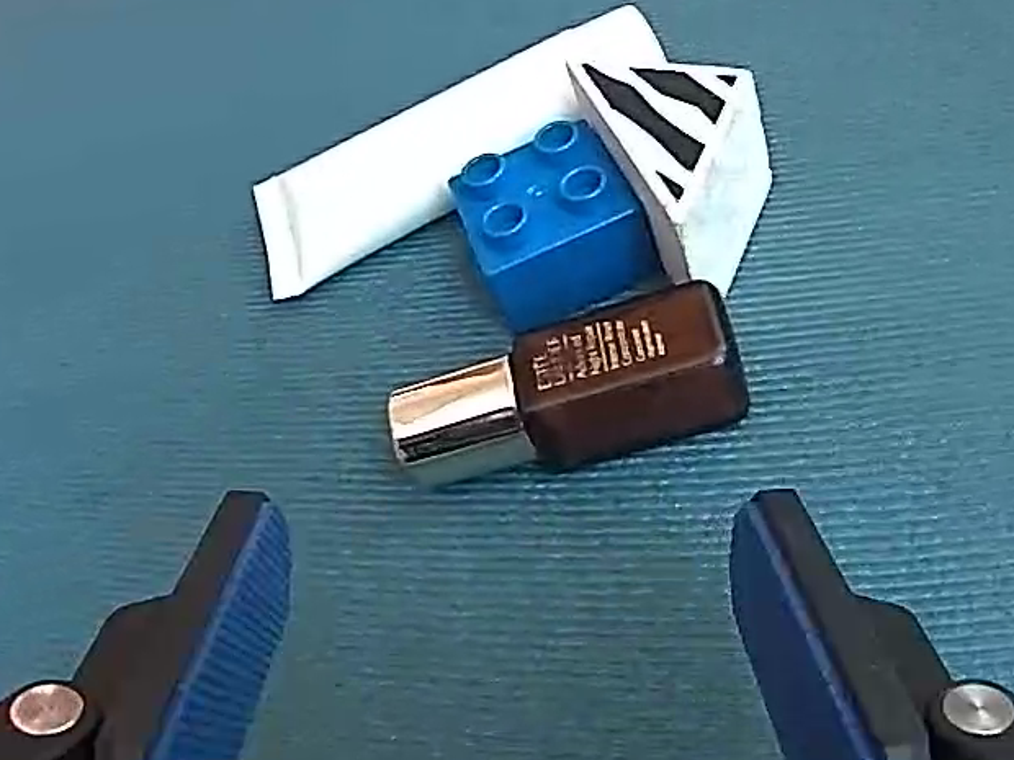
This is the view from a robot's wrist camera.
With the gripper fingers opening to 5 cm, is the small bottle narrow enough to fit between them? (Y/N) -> Y
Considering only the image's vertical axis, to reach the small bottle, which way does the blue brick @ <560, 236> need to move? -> Down
